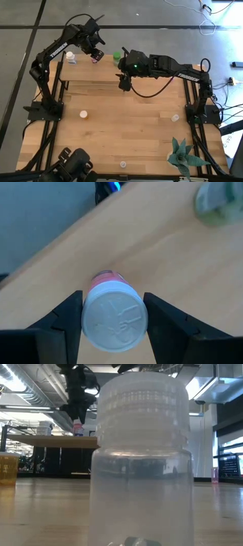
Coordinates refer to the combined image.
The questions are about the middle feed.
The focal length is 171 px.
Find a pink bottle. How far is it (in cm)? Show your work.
Position in the image: (112, 314)
Endpoints: (103, 350), (126, 282)
Size in the image = sqrt((126 - 103)^2 + (350 - 282)^2) = 72 px
Actual size: about 4.1 cm
Distance from the camera = focal length * actual size / size in the image = 171 * 4.1 / 72 = 9.7 cm
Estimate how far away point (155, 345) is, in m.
0.083
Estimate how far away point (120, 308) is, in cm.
9.2
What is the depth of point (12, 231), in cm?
102.7
